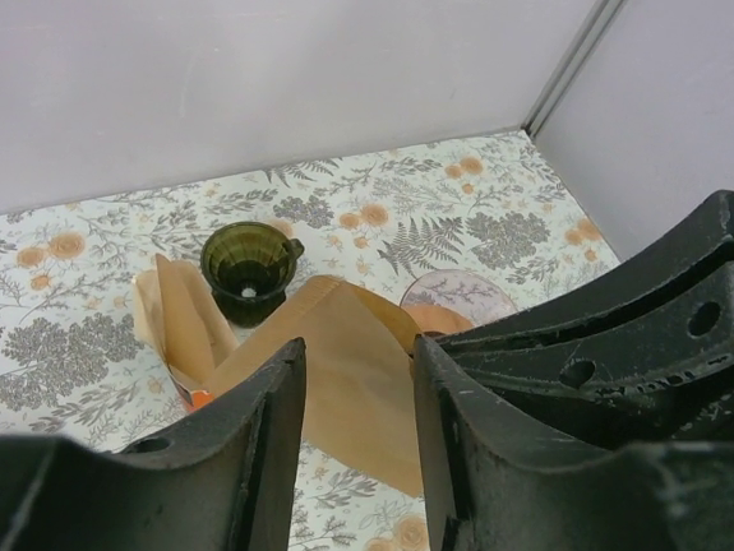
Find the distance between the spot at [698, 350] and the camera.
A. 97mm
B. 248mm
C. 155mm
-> A.
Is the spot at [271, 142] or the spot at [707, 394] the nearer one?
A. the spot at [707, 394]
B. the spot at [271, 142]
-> A.
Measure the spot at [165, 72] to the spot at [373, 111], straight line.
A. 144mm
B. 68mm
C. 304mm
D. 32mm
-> C.
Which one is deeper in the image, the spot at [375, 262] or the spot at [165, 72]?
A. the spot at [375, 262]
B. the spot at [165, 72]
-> A.
